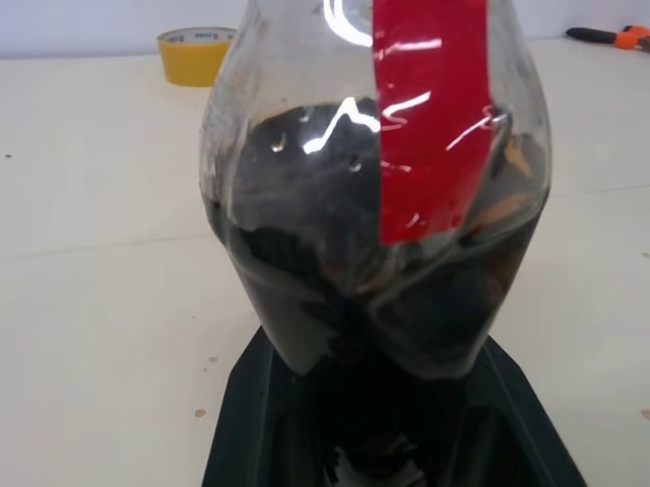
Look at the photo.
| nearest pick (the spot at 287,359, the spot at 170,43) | The spot at 287,359 |
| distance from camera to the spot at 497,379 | 2.6 inches |
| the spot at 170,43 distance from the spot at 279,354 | 17.4 inches |
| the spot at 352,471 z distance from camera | 2.9 inches |
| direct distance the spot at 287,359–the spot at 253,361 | 0.3 inches |
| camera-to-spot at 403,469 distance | 2.8 inches |
